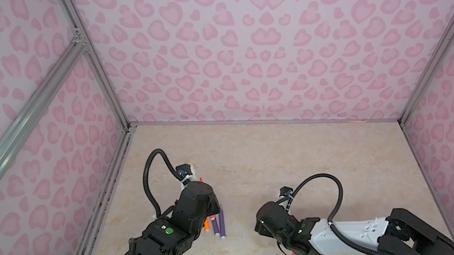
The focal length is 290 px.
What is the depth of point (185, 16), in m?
0.93
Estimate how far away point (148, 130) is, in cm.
122.3
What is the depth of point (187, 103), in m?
1.20
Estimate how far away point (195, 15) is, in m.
0.93
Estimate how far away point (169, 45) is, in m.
1.00
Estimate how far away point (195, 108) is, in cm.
121.3
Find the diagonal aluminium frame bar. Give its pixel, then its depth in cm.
(36, 104), 72.9 cm
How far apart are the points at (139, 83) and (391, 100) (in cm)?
100.2
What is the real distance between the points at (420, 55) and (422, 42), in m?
0.06
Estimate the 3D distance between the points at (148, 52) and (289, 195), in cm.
69.1
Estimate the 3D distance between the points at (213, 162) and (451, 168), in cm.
83.6
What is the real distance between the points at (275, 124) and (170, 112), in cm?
44.4
